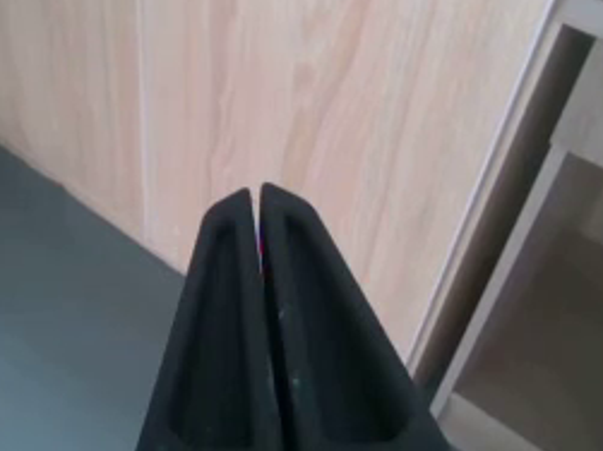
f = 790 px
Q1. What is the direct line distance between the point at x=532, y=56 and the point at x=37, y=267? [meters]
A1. Around 0.685 m

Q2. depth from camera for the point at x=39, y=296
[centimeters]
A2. Around 99.9 cm

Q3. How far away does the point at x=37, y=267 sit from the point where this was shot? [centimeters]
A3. Around 102.8 cm

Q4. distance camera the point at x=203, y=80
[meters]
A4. Around 0.797 m

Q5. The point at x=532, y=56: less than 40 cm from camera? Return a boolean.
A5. False

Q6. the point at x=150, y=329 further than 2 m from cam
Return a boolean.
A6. False

